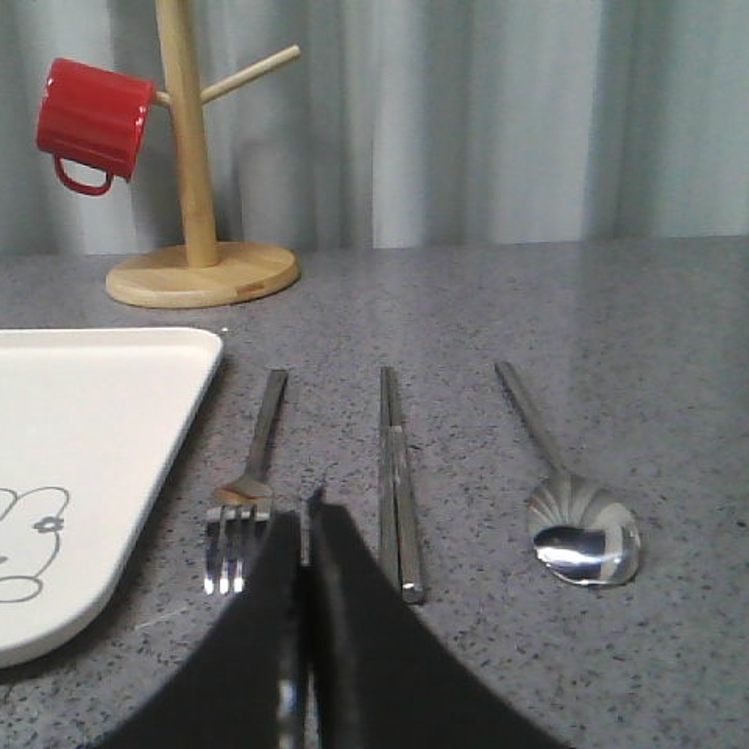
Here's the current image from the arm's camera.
Turning the picture 90 degrees clockwise into portrait, which half would hold the fork near (236, 518), the bottom or top?
top

Does dragging the spoon near (584, 534) rightward take it away from the middle of the image?
yes

Horizontally speaking, is the fork near (236, 518) between the spoon near (584, 534) and the right edge of the image?
no

